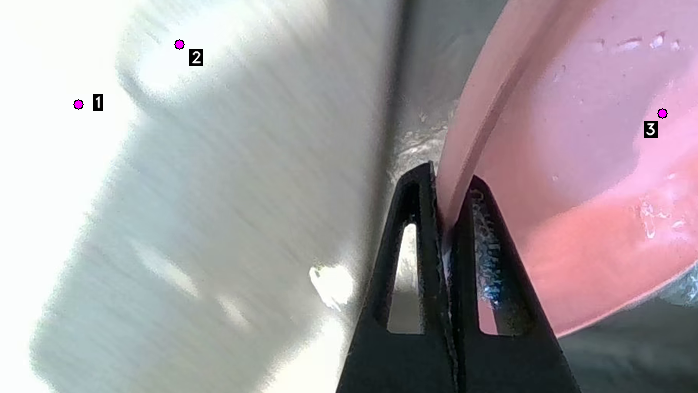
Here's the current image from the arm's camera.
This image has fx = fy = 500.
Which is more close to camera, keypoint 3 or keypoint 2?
Keypoint 3

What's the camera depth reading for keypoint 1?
About 216mm

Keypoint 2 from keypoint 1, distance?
About 49mm

